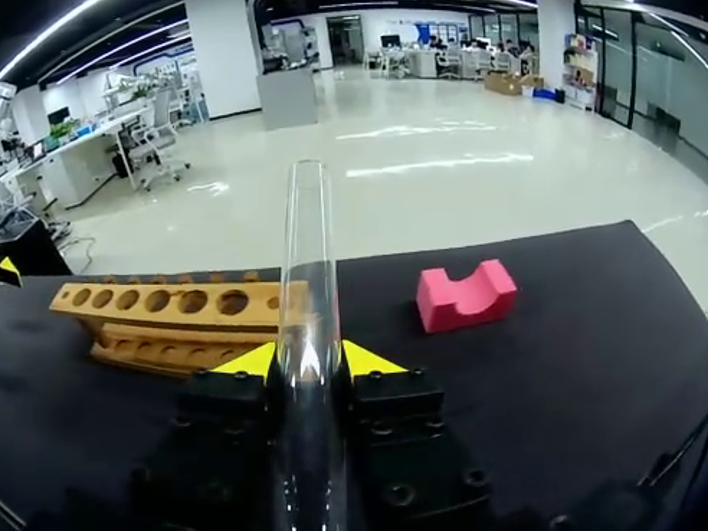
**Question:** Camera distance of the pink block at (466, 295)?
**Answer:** approximately 25.2 centimetres

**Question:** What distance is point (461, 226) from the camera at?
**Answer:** approximately 174.0 centimetres

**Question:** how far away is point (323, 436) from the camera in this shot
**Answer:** approximately 9.3 centimetres

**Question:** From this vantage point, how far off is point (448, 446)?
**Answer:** approximately 7.0 centimetres

